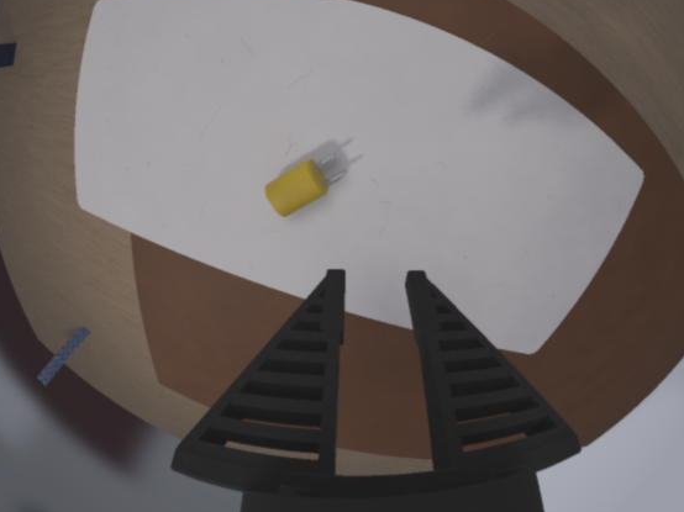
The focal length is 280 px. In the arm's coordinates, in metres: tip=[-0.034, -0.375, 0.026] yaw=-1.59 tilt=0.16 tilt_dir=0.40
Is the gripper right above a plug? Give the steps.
Plug: at (299, 186)
Spot straight below the gripper: (374, 194)
Gap right in the image ≈ -0.047 m
Gap up in the image ≈ 0.010 m
Image right, in the arm's axes = (cos(yaw), sin(yaw)) = (cos(-1.59), sin(-1.59)) = (-0.019, -1.000)
Image up, in the arm's axes = (-sin(yaw), cos(yaw)) = (1.000, -0.019)
Move = gap right * image right + gap up * image up = -0.047 * (-0.019, -1.000) + 0.010 * (1.000, -0.019) = (0.011, 0.047) m
New position = tip + move = (-0.034, -0.375) + (0.011, 0.047) = (-0.023, -0.328) m
Distance to move = sqrt(0.011^2 + 0.047^2) = 0.048 m
Lined up (within 0.02 m)? 0.048 >= 0.02, so no
